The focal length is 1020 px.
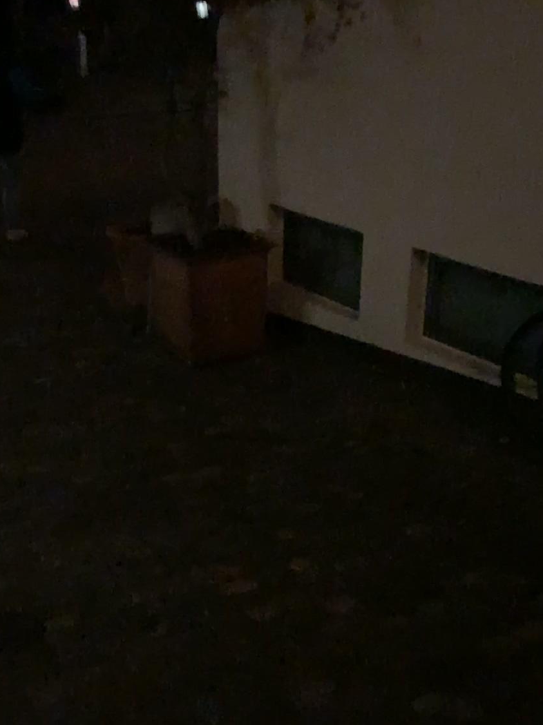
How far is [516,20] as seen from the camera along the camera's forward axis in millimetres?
3722

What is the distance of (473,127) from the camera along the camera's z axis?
4011 mm

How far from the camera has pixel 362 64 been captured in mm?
4506

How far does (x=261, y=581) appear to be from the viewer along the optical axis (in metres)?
2.84

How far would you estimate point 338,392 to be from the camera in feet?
14.7

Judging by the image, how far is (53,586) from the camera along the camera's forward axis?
9.19 ft

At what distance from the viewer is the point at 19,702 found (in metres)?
2.27

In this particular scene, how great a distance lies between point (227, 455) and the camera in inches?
148

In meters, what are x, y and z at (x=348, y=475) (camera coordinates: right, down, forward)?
(0.27, 0.40, 3.58)

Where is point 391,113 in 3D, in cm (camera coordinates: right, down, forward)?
(51, -106, 440)

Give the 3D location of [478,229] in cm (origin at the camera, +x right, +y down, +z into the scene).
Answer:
(83, -53, 411)

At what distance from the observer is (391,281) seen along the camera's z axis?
184 inches
